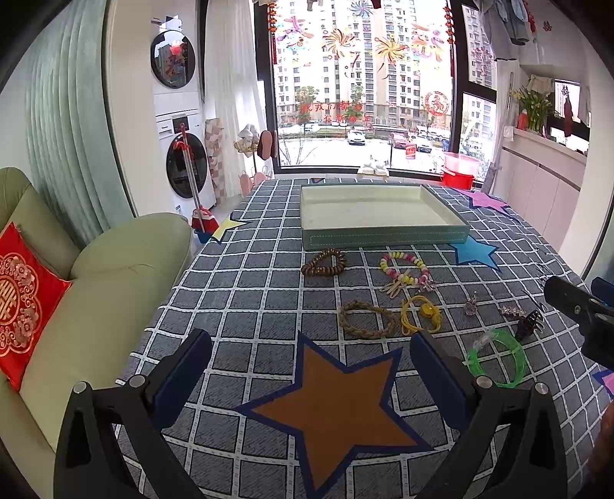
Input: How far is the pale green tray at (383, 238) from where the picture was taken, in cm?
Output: 34.4 cm
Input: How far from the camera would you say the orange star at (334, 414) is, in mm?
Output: 163 mm
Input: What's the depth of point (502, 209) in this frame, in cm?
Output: 49.0 cm
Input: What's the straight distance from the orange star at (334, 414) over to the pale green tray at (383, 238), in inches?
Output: 10.1 in
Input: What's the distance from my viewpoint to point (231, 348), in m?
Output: 0.219 m
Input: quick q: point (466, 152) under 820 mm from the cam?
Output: No
